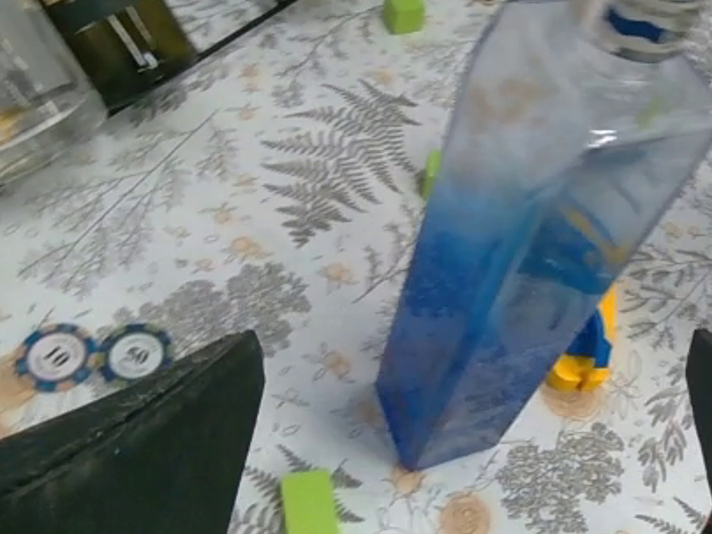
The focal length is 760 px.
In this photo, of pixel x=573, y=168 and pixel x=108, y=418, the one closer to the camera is pixel x=108, y=418.
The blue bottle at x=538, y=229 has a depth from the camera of 22.6 cm.
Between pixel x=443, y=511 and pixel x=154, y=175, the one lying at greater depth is pixel x=154, y=175.
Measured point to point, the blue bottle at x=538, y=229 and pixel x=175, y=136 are 35.9 cm apart.
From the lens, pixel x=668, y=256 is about 51.7 cm away.
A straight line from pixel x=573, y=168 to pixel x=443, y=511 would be 26.2 cm long.
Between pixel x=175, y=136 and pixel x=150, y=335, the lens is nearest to pixel x=150, y=335.
